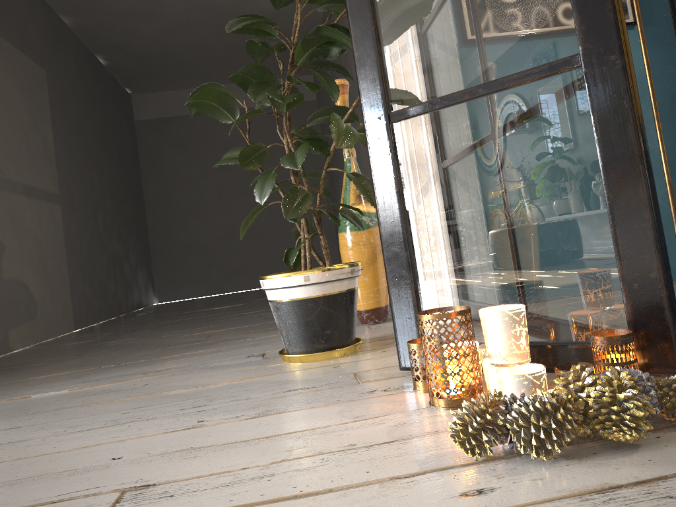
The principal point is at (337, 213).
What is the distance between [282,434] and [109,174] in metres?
6.15

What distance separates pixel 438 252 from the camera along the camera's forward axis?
1.44 metres

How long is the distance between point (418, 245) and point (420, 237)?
21 millimetres

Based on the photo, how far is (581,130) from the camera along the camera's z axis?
1.22m

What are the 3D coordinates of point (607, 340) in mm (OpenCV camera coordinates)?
(507, 240, 1100)

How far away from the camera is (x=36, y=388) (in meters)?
2.16

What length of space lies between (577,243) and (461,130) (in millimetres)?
371

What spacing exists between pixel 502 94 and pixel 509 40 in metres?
0.12

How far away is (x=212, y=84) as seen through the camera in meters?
2.24

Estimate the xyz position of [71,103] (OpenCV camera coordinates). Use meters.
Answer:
(-2.59, -1.07, 5.68)

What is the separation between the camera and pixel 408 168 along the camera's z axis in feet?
4.86

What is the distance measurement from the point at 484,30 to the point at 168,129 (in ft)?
25.0

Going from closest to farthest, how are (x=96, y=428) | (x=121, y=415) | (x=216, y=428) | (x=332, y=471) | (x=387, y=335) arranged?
(x=332, y=471)
(x=216, y=428)
(x=96, y=428)
(x=121, y=415)
(x=387, y=335)

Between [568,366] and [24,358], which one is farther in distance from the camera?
[24,358]

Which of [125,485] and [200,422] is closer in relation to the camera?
[125,485]

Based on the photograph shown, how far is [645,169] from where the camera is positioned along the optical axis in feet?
3.74

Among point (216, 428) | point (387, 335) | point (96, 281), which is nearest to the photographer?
point (216, 428)

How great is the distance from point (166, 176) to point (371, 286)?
639 centimetres

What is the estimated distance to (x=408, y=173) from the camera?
4.86 feet

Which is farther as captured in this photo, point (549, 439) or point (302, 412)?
point (302, 412)

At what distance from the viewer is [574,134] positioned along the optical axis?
1.23 meters

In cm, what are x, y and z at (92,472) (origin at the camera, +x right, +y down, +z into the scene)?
(-45, 47, 107)

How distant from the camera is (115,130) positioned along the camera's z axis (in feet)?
23.6
